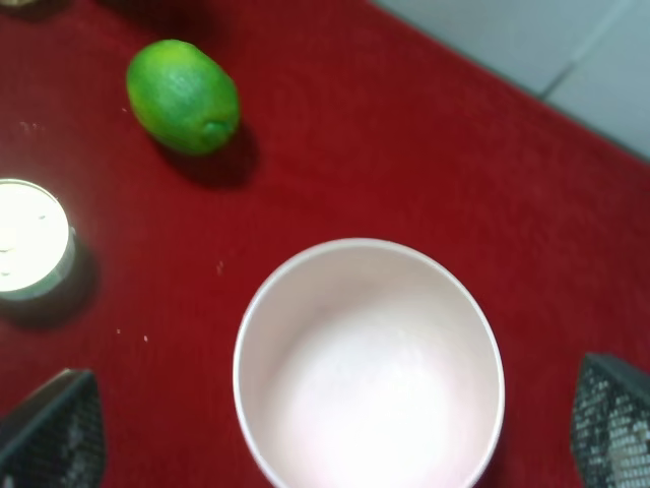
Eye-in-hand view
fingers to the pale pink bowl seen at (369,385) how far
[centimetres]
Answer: 27.8
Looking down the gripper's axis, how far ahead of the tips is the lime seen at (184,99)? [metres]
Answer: 0.287
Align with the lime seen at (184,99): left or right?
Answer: left
